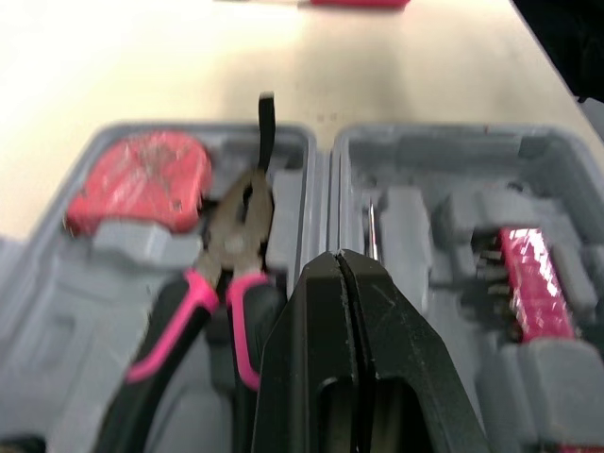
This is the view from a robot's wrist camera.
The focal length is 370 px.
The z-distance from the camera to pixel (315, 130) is 21.1 centimeters.
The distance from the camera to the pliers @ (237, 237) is 15.1 centimeters.
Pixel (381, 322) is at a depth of 6.5 centimeters.
